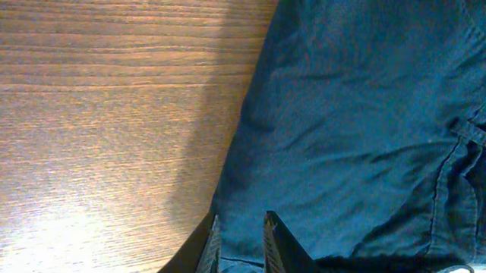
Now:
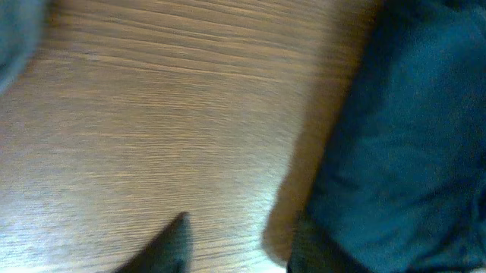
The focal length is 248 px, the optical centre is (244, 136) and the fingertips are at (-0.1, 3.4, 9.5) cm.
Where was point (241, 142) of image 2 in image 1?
[167, 154]
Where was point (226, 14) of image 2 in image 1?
[124, 24]
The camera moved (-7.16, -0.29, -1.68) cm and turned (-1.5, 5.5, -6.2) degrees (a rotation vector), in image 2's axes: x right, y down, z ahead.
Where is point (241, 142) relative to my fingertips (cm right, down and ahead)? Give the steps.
Same point in image 1: (167, 154)
Lens distortion: small
Without the rotation = (167, 154) rotated by (1.5, -5.5, 6.2) degrees = (139, 138)
Parallax in x = 139 - 241 = -102 px
Pixels from centre = 139 - 244 = -105 px
Depth = (focal length × move right - pixels from centre × move ahead) / parallax = (248 × (-7.16) - (-105) × (-1.68)) / (-102) = (-1775.68 - 176.4) / (-102) = -1952.08 / (-102) = 19.1 cm
Right of the camera = (x - centre x) × depth / focal length = (241 - 244) × 19.1 / 248 = -0.2 cm
Down from the camera = (y - centre y) × depth / focal length = (142 - 136) × 19.1 / 248 = 0.5 cm
Offset = (right, down, depth) - fingertips = (-0.2, 0.5, 19.1) - (-0.1, 3.4, 9.5) = (-0.1, -2.9, 9.6) cm
Is that point where the fingertips would close? no
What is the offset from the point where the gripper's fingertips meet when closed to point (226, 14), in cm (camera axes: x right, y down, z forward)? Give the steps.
Same point in image 1: (124, 24)
Lens distortion: small
Without the rotation = (124, 24) rotated by (1.5, -5.5, 6.2) degrees = (106, -4)
Parallax in x = 106 - 226 = -120 px
Pixels from centre = 106 - 244 = -138 px
Depth = (focal length × move right - pixels from centre × move ahead) / parallax = (248 × (-7.16) - (-138) × (-1.68)) / (-120) = (-1775.68 - 231.84) / (-120) = -2007.52 / (-120) = 16.7 cm
Right of the camera = (x - centre x) × depth / focal length = (226 - 244) × 16.7 / 248 = -1.2 cm
Down from the camera = (y - centre y) × depth / focal length = (14 - 136) × 16.7 / 248 = -8.2 cm
Offset = (right, down, depth) - fingertips = (-1.2, -8.2, 16.7) - (-0.1, 3.4, 9.5) = (-1.1, -11.6, 7.2) cm
Is that point where the fingertips would close? no
